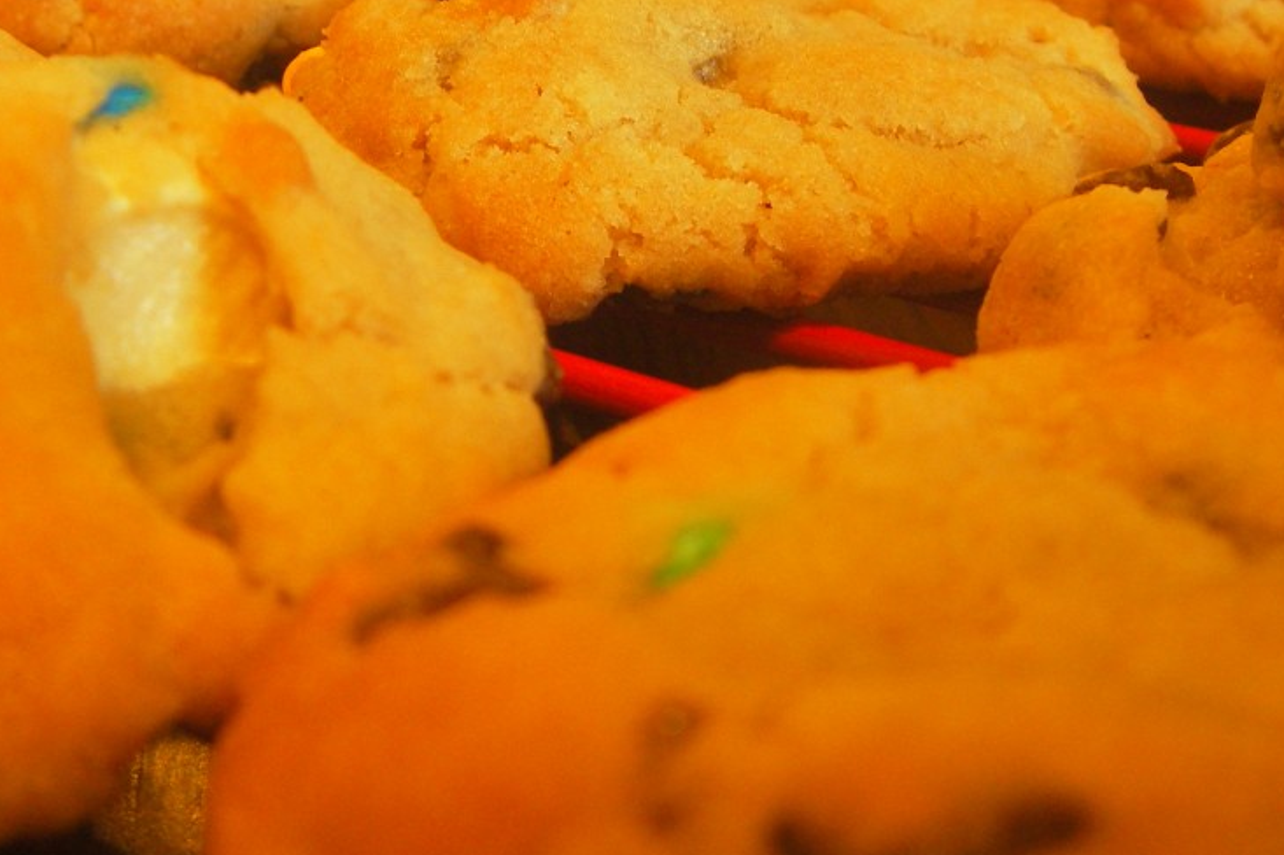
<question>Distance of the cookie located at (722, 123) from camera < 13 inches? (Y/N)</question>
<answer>Y.</answer>
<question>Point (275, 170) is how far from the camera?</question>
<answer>4.3 inches.</answer>
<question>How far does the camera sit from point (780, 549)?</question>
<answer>3.8 inches.</answer>
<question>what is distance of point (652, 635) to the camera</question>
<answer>3.6 inches.</answer>
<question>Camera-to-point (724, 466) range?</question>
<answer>4.0 inches.</answer>
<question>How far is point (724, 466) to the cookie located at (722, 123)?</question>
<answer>1.7 inches.</answer>
